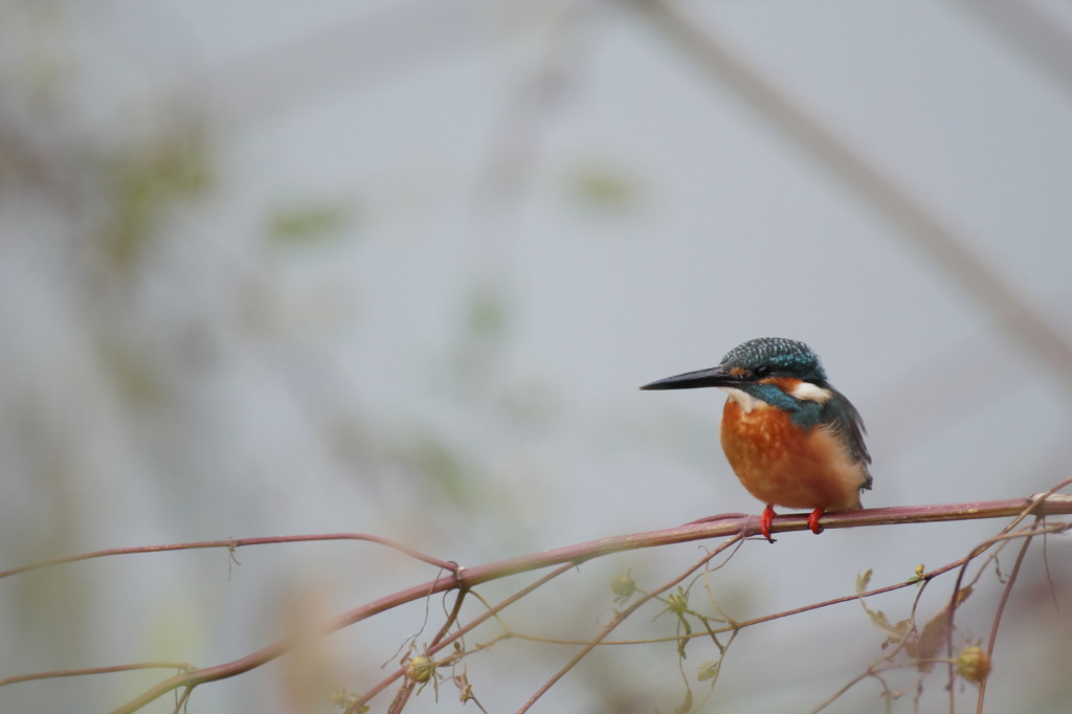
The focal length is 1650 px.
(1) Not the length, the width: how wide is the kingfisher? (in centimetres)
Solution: 5
